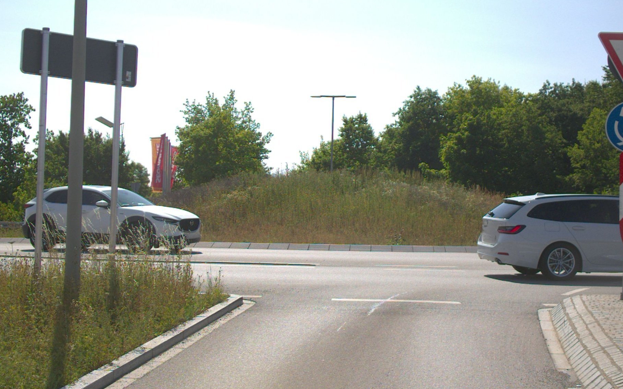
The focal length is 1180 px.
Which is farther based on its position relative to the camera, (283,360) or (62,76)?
(62,76)

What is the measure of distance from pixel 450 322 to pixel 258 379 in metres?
4.40

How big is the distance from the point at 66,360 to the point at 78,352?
0.77ft

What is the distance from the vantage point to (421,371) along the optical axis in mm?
9375

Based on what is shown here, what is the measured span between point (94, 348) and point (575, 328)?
521cm

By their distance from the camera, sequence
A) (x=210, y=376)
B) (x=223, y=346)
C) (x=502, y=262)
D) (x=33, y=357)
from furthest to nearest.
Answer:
1. (x=502, y=262)
2. (x=223, y=346)
3. (x=210, y=376)
4. (x=33, y=357)

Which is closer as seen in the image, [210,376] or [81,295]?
[210,376]

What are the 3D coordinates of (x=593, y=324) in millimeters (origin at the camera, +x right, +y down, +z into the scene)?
(2752, 1263, 11462)

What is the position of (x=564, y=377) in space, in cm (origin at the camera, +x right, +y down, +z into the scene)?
(199, 143, 926)

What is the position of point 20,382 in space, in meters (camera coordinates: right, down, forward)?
(-1.96, 1.26, 7.94)

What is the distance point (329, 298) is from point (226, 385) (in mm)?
6389

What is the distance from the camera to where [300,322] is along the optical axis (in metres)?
12.5

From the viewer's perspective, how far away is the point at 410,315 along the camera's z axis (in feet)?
44.4

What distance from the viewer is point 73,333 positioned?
9019mm

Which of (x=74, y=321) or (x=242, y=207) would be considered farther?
(x=242, y=207)

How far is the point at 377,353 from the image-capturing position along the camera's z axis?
10.4 m

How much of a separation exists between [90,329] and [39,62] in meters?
4.93

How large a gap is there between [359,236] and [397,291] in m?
18.0

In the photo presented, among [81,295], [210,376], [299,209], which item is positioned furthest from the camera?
[299,209]

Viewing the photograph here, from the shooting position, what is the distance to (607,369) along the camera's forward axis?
894cm

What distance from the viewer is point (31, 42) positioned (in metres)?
13.1

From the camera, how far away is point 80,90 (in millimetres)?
12185

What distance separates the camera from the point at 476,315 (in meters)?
13.6
